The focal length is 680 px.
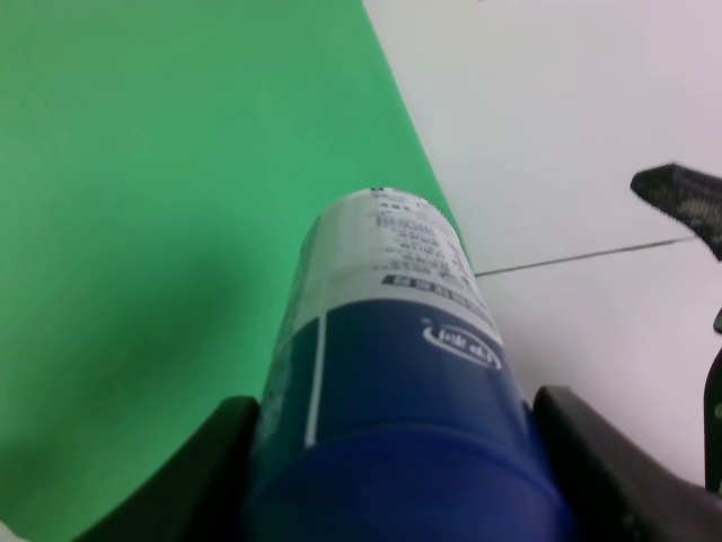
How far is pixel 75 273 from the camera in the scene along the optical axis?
411 millimetres

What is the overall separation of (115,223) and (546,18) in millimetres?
340

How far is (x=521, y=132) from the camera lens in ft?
1.87

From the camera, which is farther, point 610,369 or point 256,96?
point 610,369

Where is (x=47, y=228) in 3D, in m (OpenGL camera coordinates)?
(-0.179, 0.022, -0.399)

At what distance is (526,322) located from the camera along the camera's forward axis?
0.68 metres

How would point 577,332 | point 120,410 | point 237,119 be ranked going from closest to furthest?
point 120,410, point 237,119, point 577,332

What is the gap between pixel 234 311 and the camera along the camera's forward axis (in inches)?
18.83

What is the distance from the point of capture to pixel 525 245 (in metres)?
0.63

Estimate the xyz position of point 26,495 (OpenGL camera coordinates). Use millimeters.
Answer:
(-181, -123, -376)

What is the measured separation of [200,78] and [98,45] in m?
0.07

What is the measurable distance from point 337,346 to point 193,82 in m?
0.39

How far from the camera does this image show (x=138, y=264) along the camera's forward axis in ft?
1.42

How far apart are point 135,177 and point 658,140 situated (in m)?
0.38

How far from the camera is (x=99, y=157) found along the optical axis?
0.42m

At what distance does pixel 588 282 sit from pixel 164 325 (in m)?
0.38

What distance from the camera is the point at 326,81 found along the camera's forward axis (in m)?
0.54

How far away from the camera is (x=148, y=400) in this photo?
0.43 metres

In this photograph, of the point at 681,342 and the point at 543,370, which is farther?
the point at 543,370

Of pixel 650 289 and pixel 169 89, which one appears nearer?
pixel 169 89

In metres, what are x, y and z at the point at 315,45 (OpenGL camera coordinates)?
(-0.034, 0.170, -0.529)

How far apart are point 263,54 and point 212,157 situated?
0.09m

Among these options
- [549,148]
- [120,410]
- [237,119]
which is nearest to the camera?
[120,410]
